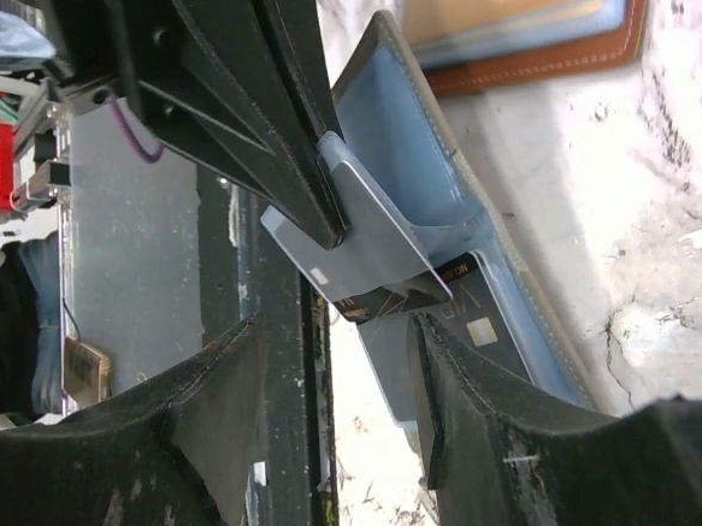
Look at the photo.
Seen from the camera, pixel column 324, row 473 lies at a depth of 28.1cm.
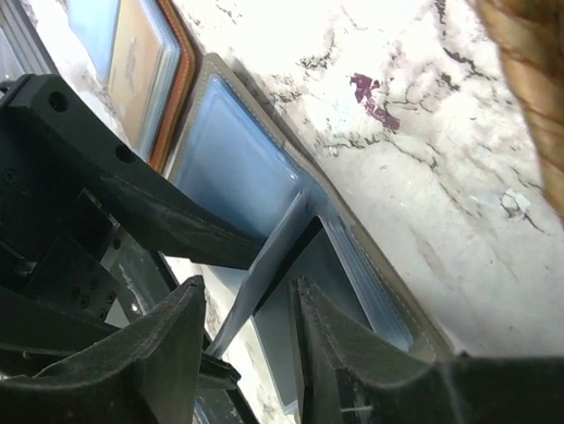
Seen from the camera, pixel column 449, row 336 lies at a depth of 14.3cm.
